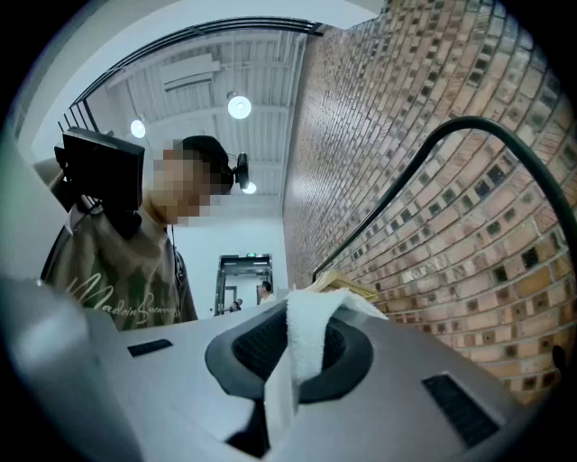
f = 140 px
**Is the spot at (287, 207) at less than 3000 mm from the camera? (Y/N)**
N

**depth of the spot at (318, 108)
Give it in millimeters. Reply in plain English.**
From the viewpoint of this photo, the spot at (318, 108) is 1397 mm away.

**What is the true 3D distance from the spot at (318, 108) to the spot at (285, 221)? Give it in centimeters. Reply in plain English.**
The spot at (285, 221) lies at a distance from the spot at (318, 108) of about 386.4 cm.

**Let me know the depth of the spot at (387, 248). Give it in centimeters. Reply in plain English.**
The distance between the lens and the spot at (387, 248) is 62.1 cm.

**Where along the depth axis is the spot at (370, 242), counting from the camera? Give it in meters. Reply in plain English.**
The distance between the lens and the spot at (370, 242) is 0.758 m.

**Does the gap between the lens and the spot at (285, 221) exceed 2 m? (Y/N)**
Y

